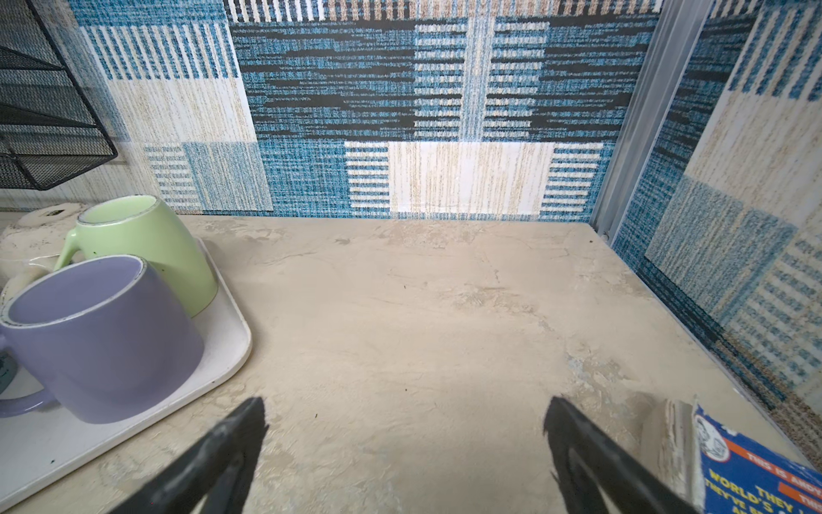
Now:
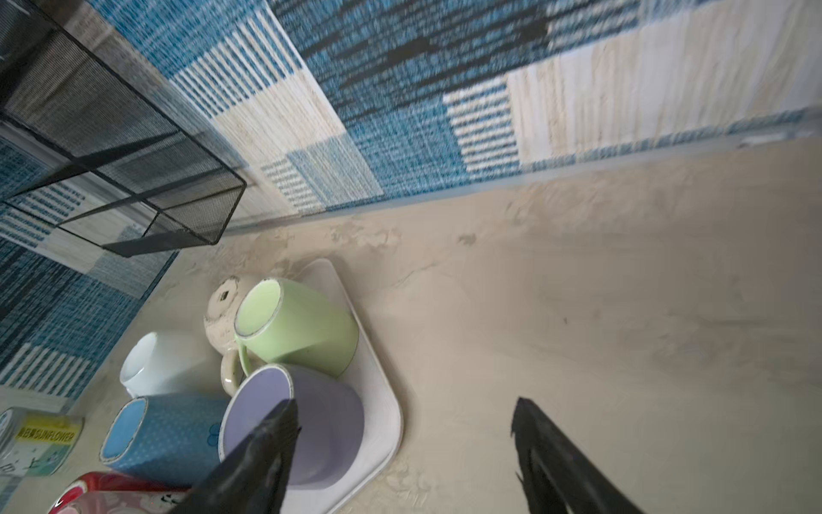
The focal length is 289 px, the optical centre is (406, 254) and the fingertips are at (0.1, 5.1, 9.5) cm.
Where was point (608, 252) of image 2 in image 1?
[436, 255]
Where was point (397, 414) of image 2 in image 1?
[245, 346]
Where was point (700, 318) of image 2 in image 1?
[479, 286]
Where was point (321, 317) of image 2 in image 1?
[188, 251]
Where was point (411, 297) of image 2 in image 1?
[283, 271]
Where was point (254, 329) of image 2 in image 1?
[107, 219]
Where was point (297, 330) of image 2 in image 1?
[158, 245]
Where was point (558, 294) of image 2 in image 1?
[401, 273]
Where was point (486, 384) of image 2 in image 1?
[338, 322]
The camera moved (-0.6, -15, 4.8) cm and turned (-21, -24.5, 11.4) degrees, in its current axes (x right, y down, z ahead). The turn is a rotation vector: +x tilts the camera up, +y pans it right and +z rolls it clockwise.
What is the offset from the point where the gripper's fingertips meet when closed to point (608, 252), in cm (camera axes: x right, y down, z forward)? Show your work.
Same point in image 1: (436, 255)
Lens distortion: small
Without the rotation = (436, 255) rotated by (21, 24.5, -11.4) degrees = (572, 112)
Parallax in y = 112 - 252 = -140 px
Pixels from centre = 112 - 254 = -142 px
Depth = (focal length × move down - pixels from centre × move ahead) / parallax = (289 × (-15) - (-142) × 4.8) / (-140) = (-4335 - (-681.6)) / (-140) = -3653.4 / (-140) = 26.1 cm
Right of the camera = (x - centre x) × depth / focal length = (608 - 406) × 26.1 / 289 = 18.2 cm
Down from the camera = (y - centre y) × depth / focal length = (252 - 254) × 26.1 / 289 = -0.2 cm
Offset = (right, down, depth) - fingertips = (18.2, -0.2, 26.1) - (0.1, 5.1, 9.5) = (18.1, -5.3, 16.6) cm
Between the fingers? no
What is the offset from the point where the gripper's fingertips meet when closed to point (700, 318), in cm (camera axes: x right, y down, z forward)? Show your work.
Same point in image 1: (479, 286)
Lens distortion: small
Without the rotation = (479, 286) rotated by (21, 24.5, -11.4) degrees = (640, 136)
Parallax in y = 136 - 318 = -182 px
Pixels from centre = 136 - 254 = -118 px
Depth = (focal length × move down - pixels from centre × move ahead) / parallax = (289 × (-15) - (-118) × 4.8) / (-182) = (-4335 - (-566.4)) / (-182) = -3768.6 / (-182) = 20.7 cm
Right of the camera ≈ 21.2 cm
Down from the camera ≈ 4.3 cm
Offset = (right, down, depth) - fingertips = (21.2, 4.3, 20.7) - (0.1, 5.1, 9.5) = (21.1, -0.8, 11.2) cm
Between the fingers? no
